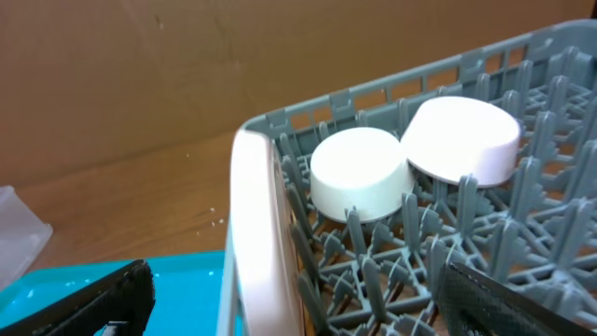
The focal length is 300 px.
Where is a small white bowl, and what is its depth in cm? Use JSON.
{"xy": [361, 177], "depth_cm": 29.6}
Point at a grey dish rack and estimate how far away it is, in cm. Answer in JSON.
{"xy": [515, 229], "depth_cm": 21.4}
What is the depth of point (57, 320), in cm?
5.9
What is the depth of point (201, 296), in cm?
34.9
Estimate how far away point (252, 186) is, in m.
0.18
